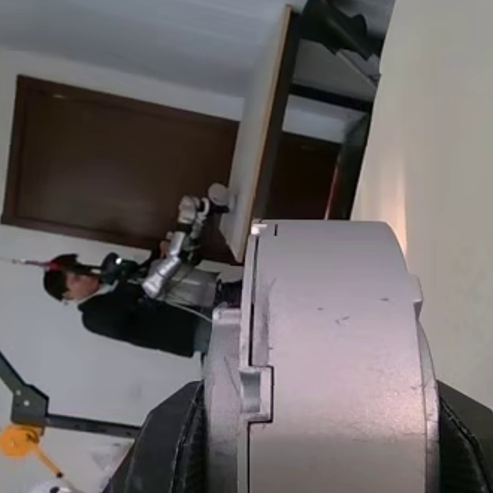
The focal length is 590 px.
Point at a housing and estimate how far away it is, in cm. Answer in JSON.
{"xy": [338, 448], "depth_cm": 7.7}
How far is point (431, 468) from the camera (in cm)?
7.7
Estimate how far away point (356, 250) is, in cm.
9.7
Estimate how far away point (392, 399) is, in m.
0.08
